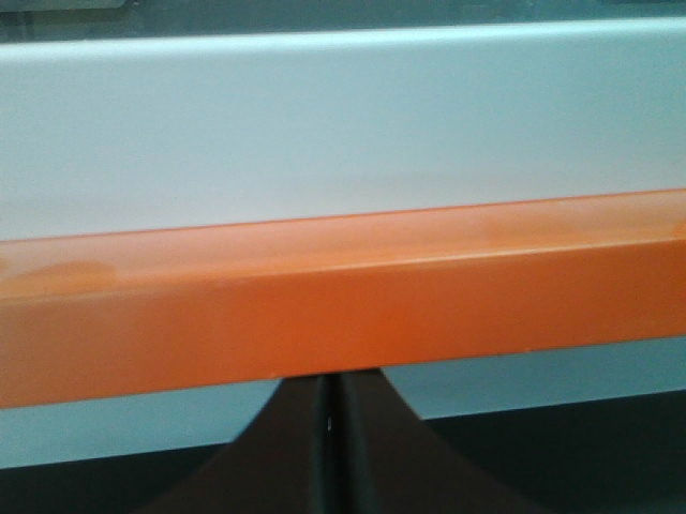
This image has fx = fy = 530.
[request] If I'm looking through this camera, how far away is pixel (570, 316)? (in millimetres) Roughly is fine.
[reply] Pixel (570, 316) sits about 100 mm away.
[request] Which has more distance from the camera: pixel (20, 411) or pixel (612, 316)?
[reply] Pixel (20, 411) is farther.
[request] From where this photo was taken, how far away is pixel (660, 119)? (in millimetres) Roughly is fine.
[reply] Estimated at 124 mm.
